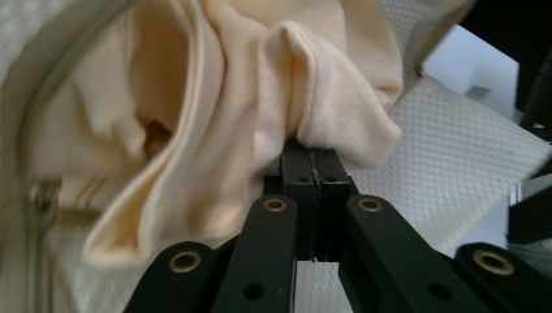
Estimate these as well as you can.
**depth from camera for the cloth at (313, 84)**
Its depth is about 9.5 centimeters.

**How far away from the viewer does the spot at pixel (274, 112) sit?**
Roughly 9.8 centimeters from the viewpoint.

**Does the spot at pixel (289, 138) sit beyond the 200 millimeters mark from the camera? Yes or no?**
no

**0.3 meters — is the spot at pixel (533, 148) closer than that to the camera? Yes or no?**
yes

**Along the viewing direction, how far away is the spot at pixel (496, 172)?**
Maybe 16.5 centimeters.

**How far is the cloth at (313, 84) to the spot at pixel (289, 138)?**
About 2.4 centimeters, straight-line.

